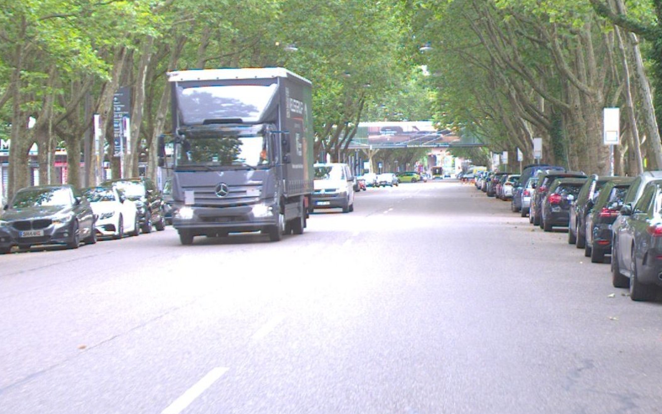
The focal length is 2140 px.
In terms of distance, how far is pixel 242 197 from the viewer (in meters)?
47.0

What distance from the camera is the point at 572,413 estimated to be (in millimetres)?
13465

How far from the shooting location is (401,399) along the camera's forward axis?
1418cm

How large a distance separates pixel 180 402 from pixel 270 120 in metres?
33.4

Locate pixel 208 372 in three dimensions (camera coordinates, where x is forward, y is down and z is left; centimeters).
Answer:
(1617, 124, 92)

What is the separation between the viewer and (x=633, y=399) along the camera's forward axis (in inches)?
571

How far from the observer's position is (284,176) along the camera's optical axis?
4695cm

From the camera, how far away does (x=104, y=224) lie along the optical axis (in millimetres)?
48280

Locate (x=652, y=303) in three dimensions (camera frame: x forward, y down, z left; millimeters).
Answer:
(25667, 1155, -3877)

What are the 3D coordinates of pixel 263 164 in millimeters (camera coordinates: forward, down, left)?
(46953, -926, 1472)

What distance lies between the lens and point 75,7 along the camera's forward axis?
57.4 m

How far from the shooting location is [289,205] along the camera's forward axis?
154 ft

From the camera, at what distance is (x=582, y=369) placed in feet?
54.5
